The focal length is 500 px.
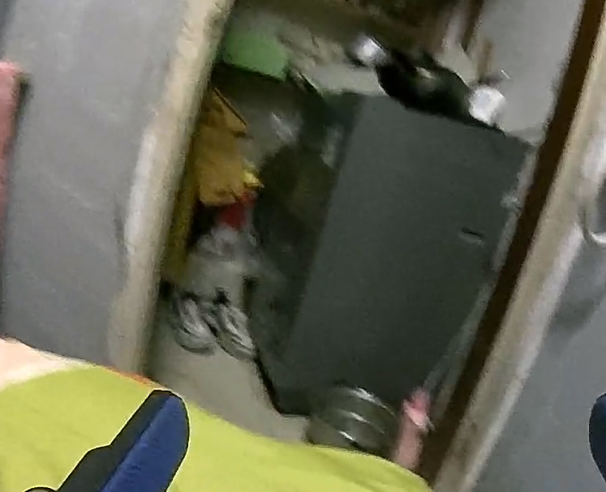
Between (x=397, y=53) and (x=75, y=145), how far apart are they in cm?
96.0

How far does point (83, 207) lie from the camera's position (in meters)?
0.687

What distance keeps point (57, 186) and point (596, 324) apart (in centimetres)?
96.5

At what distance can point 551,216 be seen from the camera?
840 mm

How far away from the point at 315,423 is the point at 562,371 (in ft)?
1.836

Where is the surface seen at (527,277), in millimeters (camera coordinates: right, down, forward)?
(424, 60, 875)

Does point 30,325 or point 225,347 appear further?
point 225,347

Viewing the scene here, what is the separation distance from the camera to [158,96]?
0.666 metres

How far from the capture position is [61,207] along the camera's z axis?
0.679 meters

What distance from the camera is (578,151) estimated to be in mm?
795

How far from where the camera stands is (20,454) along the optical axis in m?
0.276

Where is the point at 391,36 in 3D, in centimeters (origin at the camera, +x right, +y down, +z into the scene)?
(33.7, -85.5, 187.9)

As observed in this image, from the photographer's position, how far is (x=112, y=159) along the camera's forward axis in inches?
26.66

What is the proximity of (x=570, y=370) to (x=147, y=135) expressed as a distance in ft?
2.859

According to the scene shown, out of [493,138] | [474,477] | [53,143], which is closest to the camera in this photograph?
[53,143]

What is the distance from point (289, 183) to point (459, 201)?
0.559m

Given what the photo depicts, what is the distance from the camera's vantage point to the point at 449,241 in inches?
46.98

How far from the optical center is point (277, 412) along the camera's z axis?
4.140 feet

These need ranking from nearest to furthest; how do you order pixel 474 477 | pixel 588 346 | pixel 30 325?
1. pixel 30 325
2. pixel 588 346
3. pixel 474 477

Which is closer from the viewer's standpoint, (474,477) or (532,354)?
(532,354)

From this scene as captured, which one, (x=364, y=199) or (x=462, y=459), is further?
(x=364, y=199)

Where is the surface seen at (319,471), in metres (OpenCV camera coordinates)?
(0.008, 0.167, 0.343)

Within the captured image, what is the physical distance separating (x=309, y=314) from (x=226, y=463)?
84.6 cm
